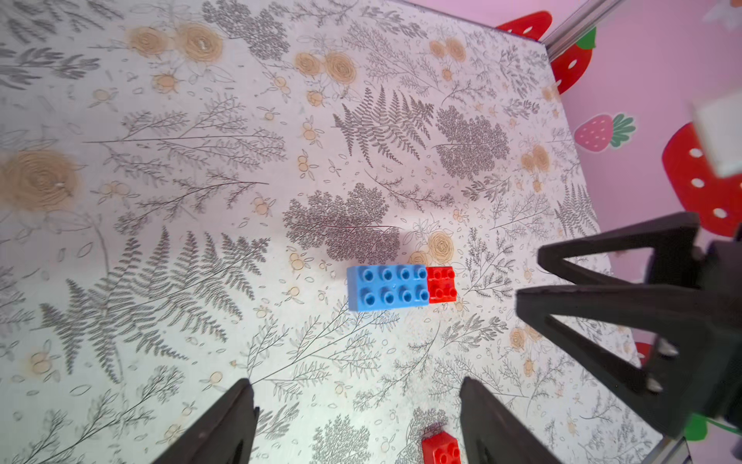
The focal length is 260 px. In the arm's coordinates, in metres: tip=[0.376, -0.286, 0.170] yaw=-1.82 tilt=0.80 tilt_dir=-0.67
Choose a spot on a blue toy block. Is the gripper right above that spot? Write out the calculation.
Blue toy block: pixel (402, 288)
Going straight down, the gripper lands at: (293, 341)
Offset right in the picture ≈ 0.069 m
Offset up in the picture ≈ 0.041 m
Picture right, in the arm's axes = (cos(yaw), sin(yaw)) = (cos(-1.82), sin(-1.82)) = (-0.247, -0.969)
Picture up, in the arm's axes = (-sin(yaw), cos(yaw)) = (0.969, -0.247)
Move = offset right × picture right + offset up × picture up = 0.069 × (-0.247, -0.969) + 0.041 × (0.969, -0.247) = (0.023, -0.077) m
New position = tip + move = (0.376, -0.286) + (0.023, -0.077) = (0.399, -0.363) m
Distance to move = √(0.023² + (-0.077)²) = 0.080 m
Lined up (within 0.02 m)? 0.080 ≥ 0.02, so no
